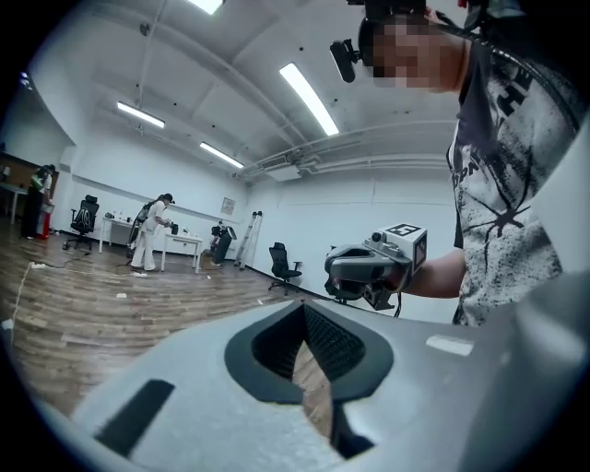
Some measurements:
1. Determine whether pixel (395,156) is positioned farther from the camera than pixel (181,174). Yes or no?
No
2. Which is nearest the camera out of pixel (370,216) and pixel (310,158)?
Pixel (370,216)
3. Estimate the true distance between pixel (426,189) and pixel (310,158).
Roughly 2.57 m
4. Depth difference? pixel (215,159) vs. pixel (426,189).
Roughly 1.86 m
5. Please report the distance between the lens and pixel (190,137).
Roughly 2.93 m
